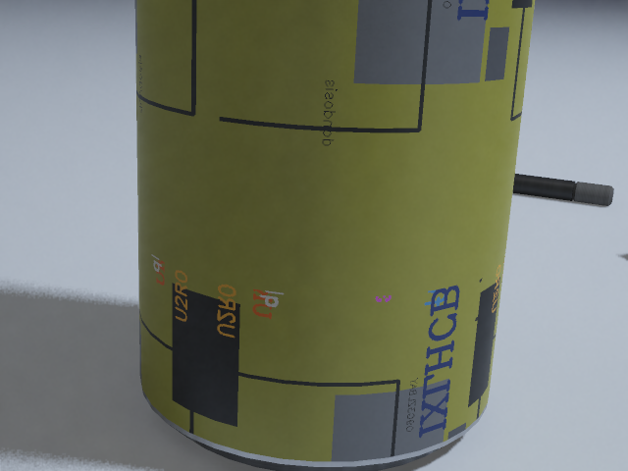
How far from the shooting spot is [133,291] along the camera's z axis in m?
0.22

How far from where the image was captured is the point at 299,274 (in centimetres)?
12.9

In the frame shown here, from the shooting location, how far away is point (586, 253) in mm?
265

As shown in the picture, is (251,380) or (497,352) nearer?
(251,380)

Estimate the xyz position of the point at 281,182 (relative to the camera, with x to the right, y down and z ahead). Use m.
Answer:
(-0.005, -0.008, 0.125)

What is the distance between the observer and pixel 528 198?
326 mm

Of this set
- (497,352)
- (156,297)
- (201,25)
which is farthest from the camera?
(497,352)

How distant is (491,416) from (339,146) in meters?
0.07

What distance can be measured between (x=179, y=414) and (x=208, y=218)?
0.04 m

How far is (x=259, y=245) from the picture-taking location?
129 millimetres

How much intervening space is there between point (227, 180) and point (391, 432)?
1.87 inches

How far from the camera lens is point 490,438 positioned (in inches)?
6.19

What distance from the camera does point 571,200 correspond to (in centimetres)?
32.4

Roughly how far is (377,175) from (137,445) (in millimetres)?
64

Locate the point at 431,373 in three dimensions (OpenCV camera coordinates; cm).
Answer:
(1.9, 2.2, 13.9)

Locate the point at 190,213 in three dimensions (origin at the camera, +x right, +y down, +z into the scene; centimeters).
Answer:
(-1.9, -0.3, 13.3)

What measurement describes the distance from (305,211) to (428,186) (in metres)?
0.02

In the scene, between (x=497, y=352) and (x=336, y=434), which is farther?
(x=497, y=352)

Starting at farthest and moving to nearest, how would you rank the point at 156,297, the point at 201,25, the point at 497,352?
1. the point at 497,352
2. the point at 156,297
3. the point at 201,25

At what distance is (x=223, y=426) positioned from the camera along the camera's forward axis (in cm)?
14.0

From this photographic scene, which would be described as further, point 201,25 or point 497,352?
point 497,352

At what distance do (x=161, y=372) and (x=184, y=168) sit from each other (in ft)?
0.12

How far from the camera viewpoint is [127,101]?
49.7 centimetres
